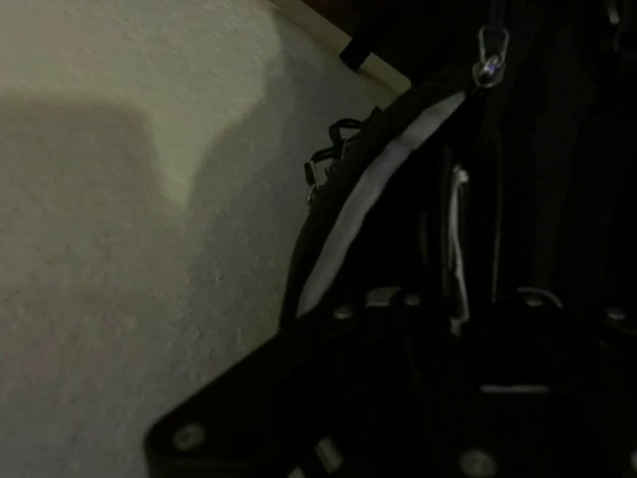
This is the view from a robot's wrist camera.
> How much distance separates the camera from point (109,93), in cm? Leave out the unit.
27.1
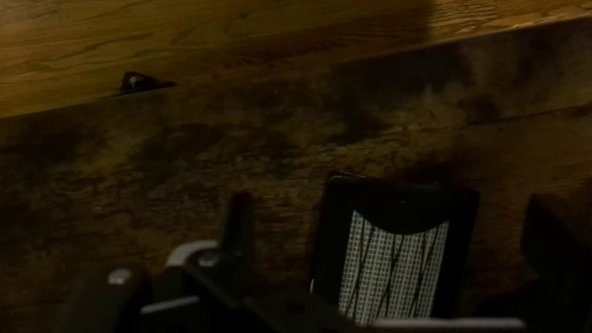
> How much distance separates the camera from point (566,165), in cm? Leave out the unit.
30.1
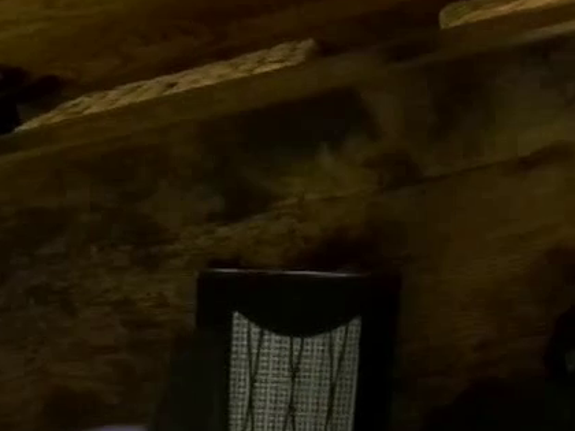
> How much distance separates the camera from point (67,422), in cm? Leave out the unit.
51.0
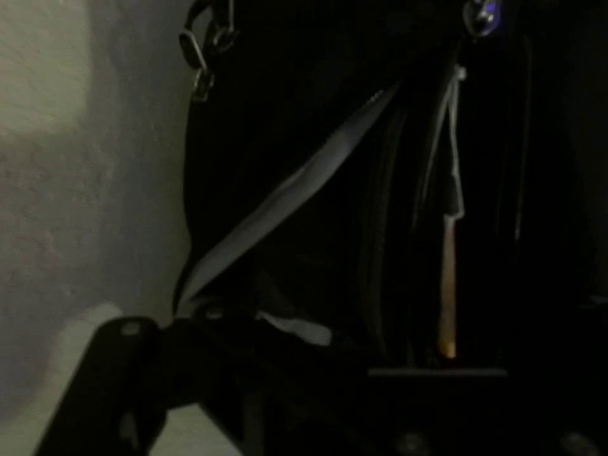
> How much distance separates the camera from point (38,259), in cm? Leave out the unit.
15.5
